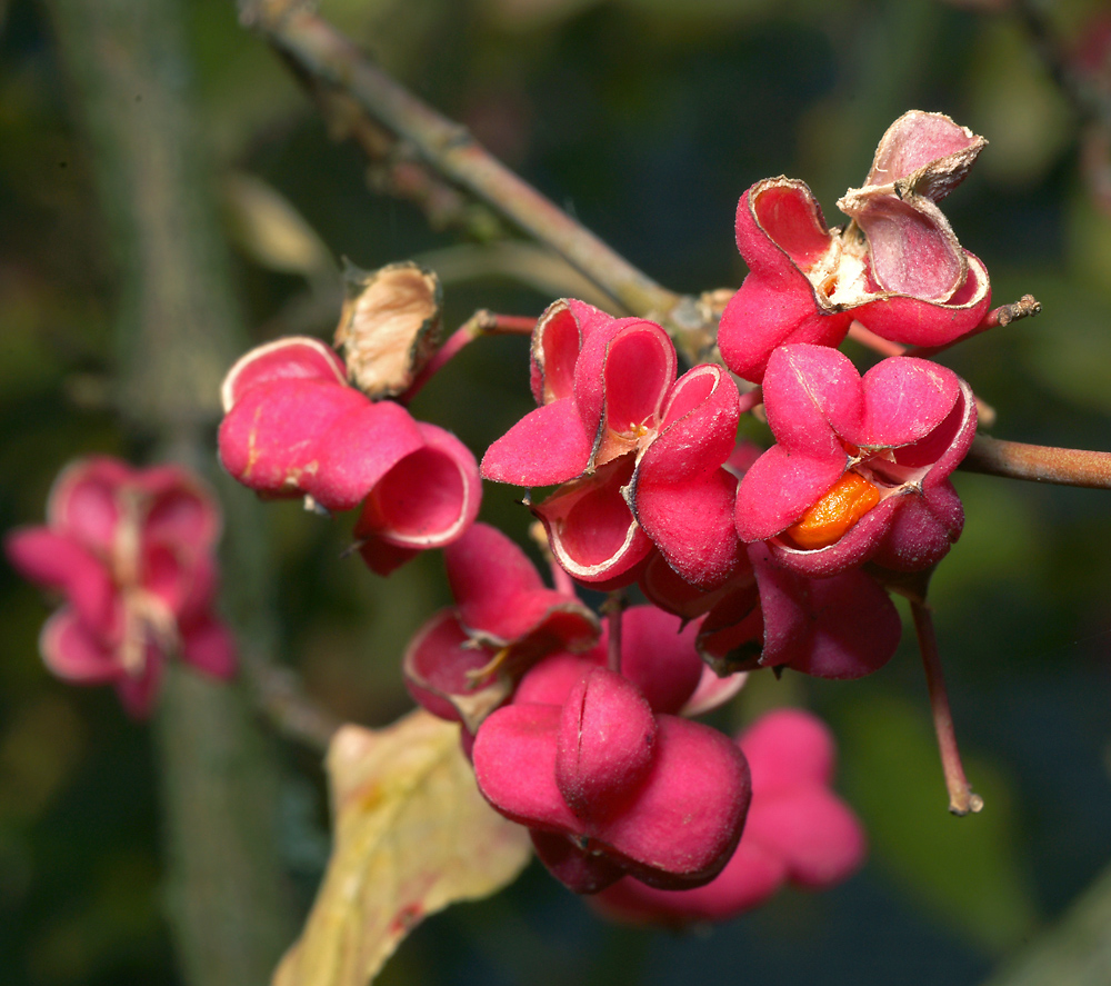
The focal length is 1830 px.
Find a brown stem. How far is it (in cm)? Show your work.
Location: (943, 716)
Endpoints: (917, 603), (966, 814)
Size in pixels = √((966 − 917)² + (814 − 603)²) = 217 px
Actual size ≈ 1.2 cm
Distance = focal length × actual size / size in pixels = 1830 × 1.2 / 217 = 10.1 cm
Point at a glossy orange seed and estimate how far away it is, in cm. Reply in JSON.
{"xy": [833, 513], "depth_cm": 9.1}
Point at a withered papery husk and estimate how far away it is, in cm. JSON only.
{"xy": [388, 326], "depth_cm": 10.6}
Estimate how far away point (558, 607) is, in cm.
10.6
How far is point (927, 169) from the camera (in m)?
0.089
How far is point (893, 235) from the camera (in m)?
0.093
